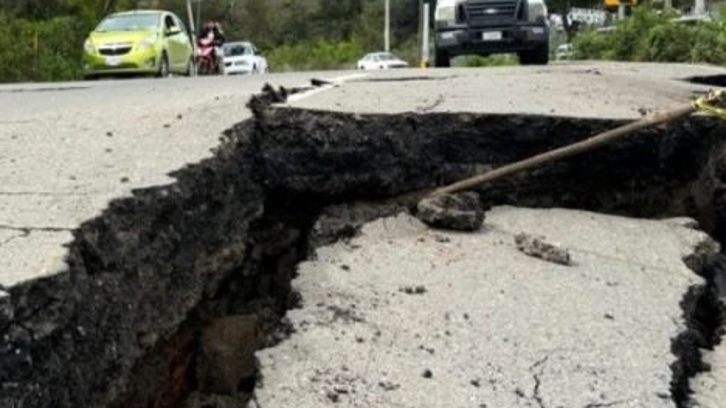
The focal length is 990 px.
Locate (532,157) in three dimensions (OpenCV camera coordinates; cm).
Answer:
(77, -21, 484)

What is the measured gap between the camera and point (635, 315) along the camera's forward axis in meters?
3.52

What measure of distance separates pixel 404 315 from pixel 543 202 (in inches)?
68.9

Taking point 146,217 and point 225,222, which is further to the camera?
point 225,222

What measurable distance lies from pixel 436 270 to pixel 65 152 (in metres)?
1.61

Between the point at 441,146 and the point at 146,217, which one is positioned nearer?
the point at 146,217

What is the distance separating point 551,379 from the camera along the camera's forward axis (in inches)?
116

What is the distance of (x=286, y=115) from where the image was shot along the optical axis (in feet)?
15.8

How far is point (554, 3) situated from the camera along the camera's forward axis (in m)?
54.3

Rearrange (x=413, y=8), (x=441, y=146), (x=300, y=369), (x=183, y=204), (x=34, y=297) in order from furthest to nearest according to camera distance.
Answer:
(x=413, y=8) > (x=441, y=146) > (x=183, y=204) > (x=300, y=369) > (x=34, y=297)

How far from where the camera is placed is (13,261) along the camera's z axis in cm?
238

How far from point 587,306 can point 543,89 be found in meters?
3.15

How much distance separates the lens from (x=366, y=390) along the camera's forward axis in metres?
2.73

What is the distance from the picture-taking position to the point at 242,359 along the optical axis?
3395 mm

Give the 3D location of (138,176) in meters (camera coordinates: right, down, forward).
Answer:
(-0.79, -0.10, 3.45)

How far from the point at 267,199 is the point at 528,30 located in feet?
41.4

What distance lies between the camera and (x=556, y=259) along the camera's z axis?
3.99m

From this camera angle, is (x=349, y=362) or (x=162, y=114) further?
(x=162, y=114)

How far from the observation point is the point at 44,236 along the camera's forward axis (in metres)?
2.62

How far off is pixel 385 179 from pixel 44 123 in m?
1.92

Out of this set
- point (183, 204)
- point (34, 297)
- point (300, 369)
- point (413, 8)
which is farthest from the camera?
point (413, 8)

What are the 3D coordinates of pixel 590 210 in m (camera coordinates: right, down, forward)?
(1.06, 0.04, 4.98)

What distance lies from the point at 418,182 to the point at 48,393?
9.24 ft
